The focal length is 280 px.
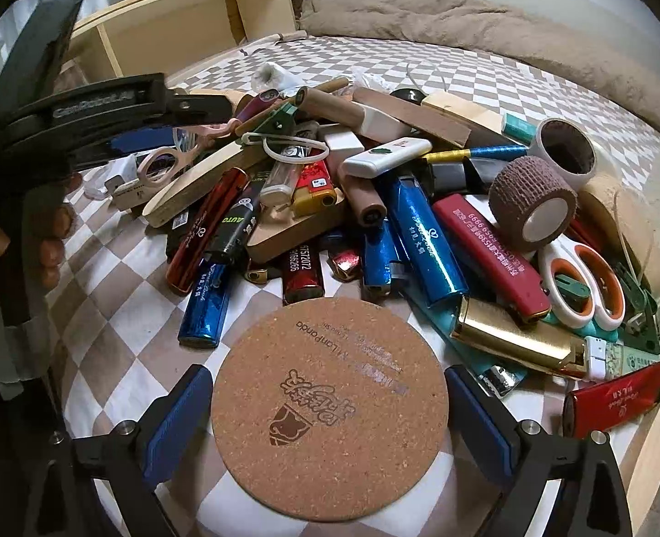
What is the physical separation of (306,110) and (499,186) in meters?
0.116

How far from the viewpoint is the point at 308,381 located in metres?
0.097

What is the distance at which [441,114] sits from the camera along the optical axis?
0.568 ft

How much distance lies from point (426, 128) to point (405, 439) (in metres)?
0.179

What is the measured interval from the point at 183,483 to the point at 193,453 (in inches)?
0.63

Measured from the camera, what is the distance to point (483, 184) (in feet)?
0.464

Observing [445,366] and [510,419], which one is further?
[445,366]

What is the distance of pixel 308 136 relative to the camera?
0.551 ft

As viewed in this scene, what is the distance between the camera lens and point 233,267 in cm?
15.8

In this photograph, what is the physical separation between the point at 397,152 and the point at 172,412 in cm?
16.2

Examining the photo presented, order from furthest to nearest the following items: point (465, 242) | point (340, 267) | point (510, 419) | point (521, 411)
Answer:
point (340, 267) → point (465, 242) → point (521, 411) → point (510, 419)

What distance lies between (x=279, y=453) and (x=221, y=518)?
0.045 metres

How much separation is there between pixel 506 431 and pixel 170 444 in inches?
4.03

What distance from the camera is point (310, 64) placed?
49.1 centimetres

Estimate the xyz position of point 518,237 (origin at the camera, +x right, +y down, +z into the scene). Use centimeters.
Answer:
(8.7, -1.6, 11.0)

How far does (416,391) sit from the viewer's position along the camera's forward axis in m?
0.094

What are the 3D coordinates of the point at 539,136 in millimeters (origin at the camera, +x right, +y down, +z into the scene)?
(118, -77, 115)

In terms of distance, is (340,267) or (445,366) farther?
(340,267)

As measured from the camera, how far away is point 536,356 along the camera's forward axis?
92 millimetres

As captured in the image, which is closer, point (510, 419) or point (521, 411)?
point (510, 419)

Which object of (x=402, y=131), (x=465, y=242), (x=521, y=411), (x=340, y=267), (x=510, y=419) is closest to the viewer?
(x=510, y=419)

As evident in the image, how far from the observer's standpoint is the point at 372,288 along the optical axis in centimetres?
13.5

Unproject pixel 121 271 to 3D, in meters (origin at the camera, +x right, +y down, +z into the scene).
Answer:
(-0.150, -0.001, 0.164)
